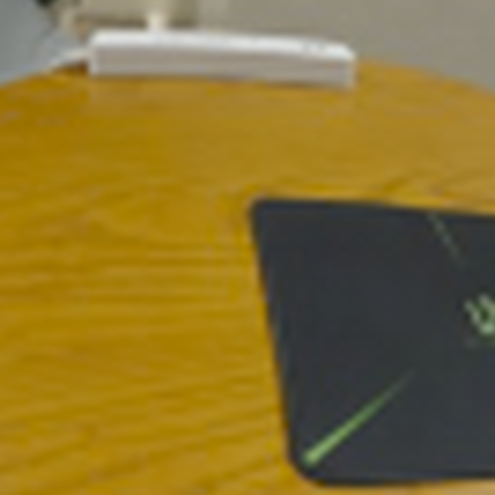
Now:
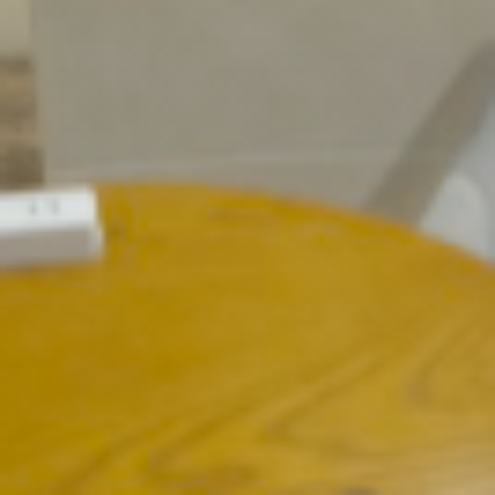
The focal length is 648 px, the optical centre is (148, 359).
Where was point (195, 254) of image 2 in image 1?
[419, 99]
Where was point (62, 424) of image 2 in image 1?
[366, 161]
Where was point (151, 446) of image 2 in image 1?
[430, 180]
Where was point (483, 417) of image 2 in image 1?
out of view
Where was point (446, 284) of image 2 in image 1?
out of view
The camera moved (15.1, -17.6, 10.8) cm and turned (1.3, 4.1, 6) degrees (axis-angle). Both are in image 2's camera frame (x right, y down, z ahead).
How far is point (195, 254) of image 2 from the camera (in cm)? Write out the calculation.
Same point in image 1: (419, 99)
Lens distortion: too large to triangulate
Depth by eye ≈ 42.9 cm
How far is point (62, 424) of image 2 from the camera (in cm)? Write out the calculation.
Same point in image 1: (366, 161)
Lens distortion: too large to triangulate
Depth by eye ≈ 32.6 cm
